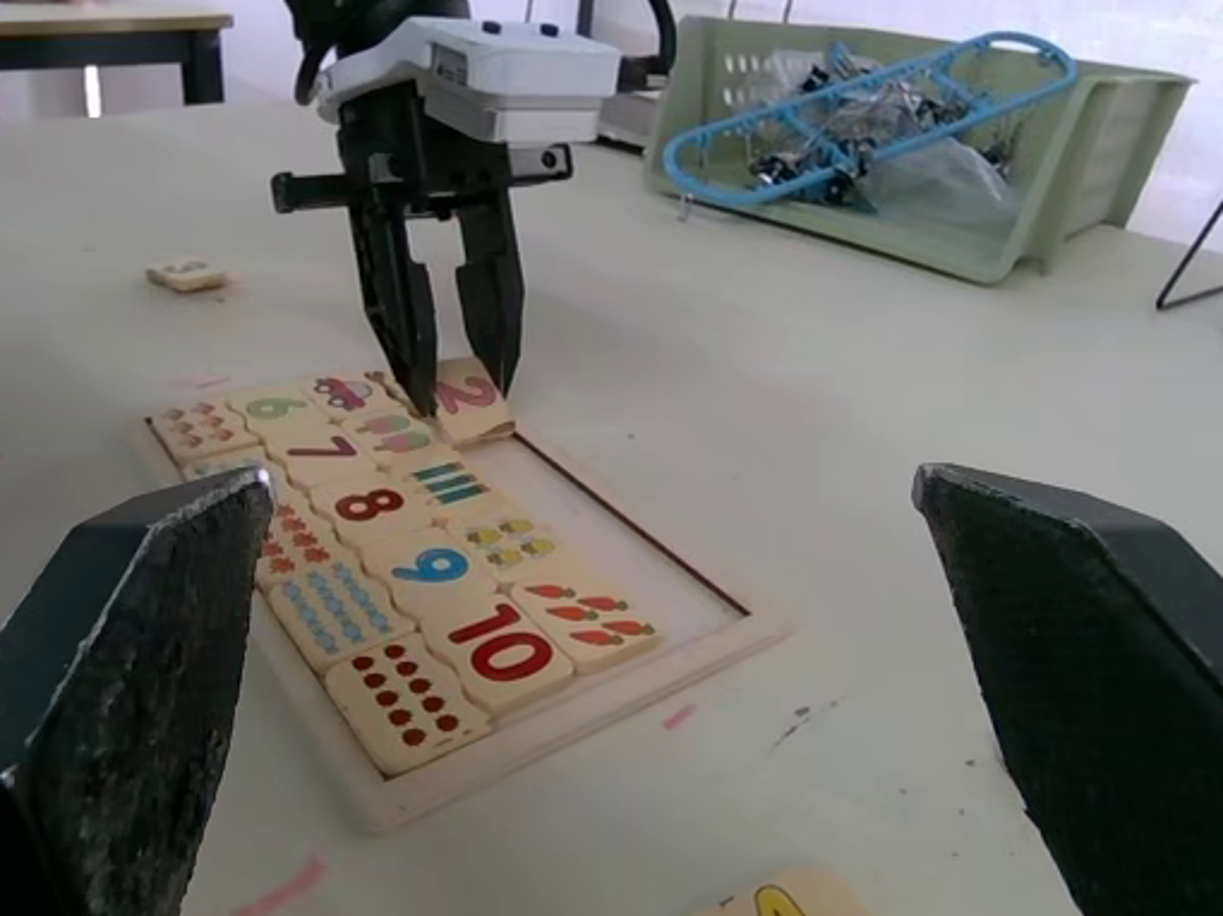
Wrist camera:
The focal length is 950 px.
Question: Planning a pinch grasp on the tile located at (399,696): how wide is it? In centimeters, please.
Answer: 2.8cm

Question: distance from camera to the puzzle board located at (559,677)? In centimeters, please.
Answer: 23.1cm

